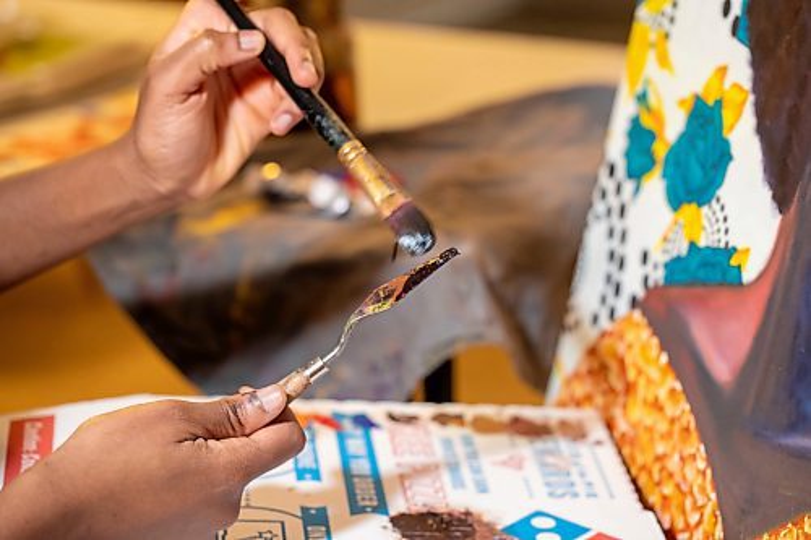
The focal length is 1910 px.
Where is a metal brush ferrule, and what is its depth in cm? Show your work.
Position in the image: (372, 177)
Opposite edges: (344, 145), (396, 208)
Size in pixels = sqrt((396 - 344)^2 + (208 - 145)^2) = 82 px
Actual size: about 4.5 cm
Distance = focal length * actual size / size in pixels = 1910 * 4.5 / 82 = 104.8 cm
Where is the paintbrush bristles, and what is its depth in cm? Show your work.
Position in the image: (412, 229)
Opposite edges: (398, 208), (425, 252)
Size in pixels = sqrt((425 - 398)^2 + (252 - 208)^2) = 52 px
Actual size: about 2.7 cm
Distance = focal length * actual size / size in pixels = 1910 * 2.7 / 52 = 99.2 cm
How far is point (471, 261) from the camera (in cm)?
140.0
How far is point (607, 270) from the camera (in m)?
1.18
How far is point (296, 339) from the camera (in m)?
1.46
